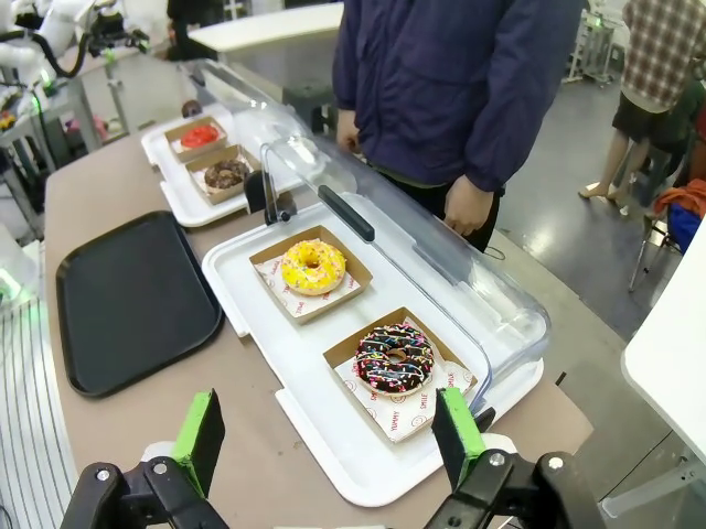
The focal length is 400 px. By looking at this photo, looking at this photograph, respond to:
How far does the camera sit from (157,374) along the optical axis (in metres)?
0.48

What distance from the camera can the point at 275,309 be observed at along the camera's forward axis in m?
0.55

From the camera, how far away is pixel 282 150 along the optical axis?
529 millimetres

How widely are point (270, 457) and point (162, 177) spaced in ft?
2.16

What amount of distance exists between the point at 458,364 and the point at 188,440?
16.25 inches

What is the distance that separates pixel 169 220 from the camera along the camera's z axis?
2.276ft

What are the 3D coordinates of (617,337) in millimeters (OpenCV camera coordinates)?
(1089, 271, 1386)

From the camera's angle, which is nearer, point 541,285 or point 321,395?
point 321,395

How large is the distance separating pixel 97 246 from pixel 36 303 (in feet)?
0.97

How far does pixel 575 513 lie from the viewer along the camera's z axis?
0.07m

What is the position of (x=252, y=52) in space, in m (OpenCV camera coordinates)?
(-0.348, -0.754, 1.195)

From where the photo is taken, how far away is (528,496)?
83 mm

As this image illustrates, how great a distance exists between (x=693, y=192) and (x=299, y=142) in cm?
189.0

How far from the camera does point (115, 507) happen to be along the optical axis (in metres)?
0.07

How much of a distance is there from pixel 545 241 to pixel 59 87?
2398 mm

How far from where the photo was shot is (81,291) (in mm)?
579

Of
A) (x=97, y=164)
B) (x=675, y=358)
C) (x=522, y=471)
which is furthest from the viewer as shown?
(x=97, y=164)

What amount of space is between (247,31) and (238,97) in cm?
85.4

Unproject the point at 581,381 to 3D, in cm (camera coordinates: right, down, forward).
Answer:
(84.0, 40.3, 126.6)

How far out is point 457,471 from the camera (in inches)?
3.97

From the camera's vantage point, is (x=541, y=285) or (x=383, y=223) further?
(x=541, y=285)

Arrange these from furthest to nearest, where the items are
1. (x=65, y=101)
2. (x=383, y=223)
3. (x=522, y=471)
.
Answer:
(x=65, y=101) → (x=383, y=223) → (x=522, y=471)

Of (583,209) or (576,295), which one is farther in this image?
(583,209)
